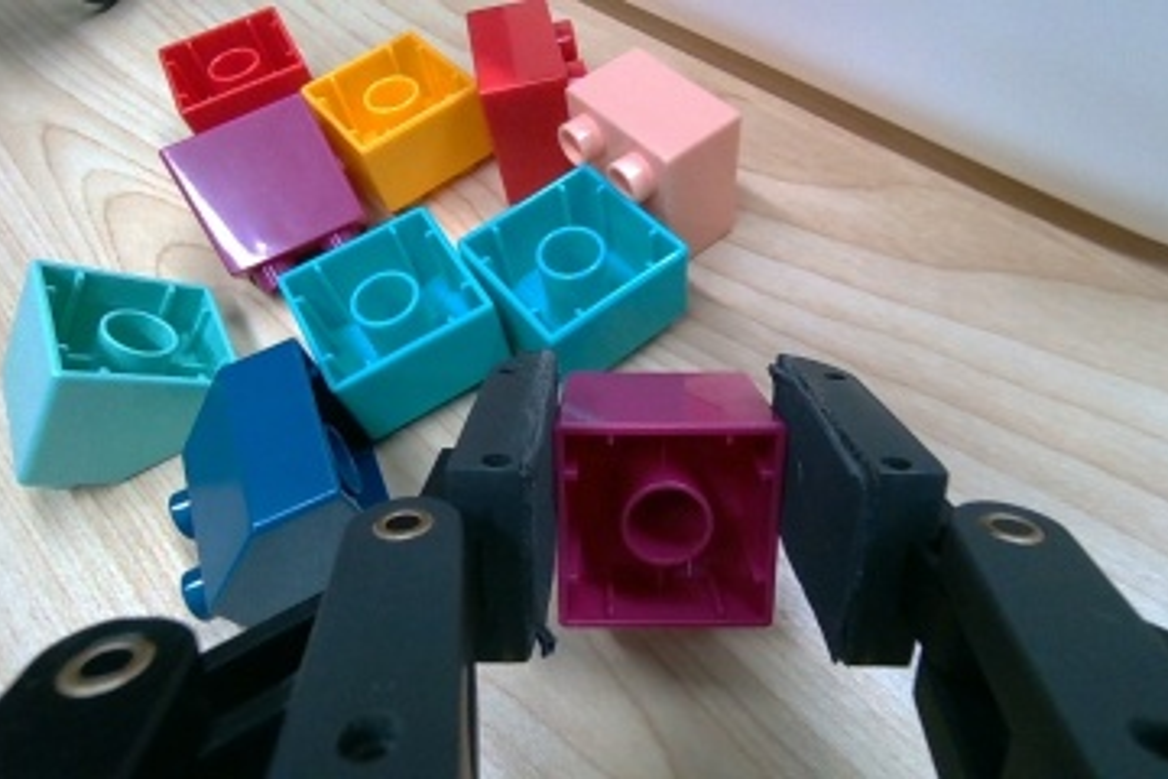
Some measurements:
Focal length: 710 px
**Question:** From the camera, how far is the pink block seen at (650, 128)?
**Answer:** 5.2 in.

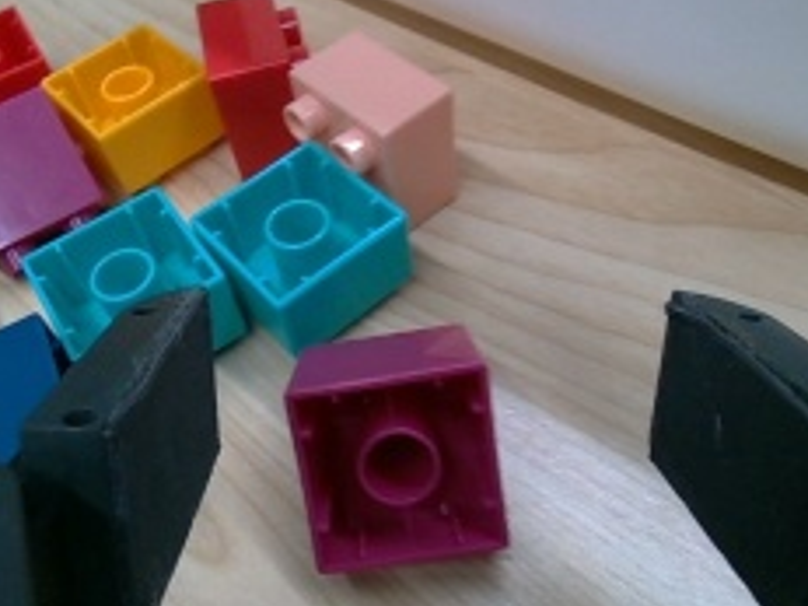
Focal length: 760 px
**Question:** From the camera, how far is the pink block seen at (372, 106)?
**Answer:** 6.0 in.

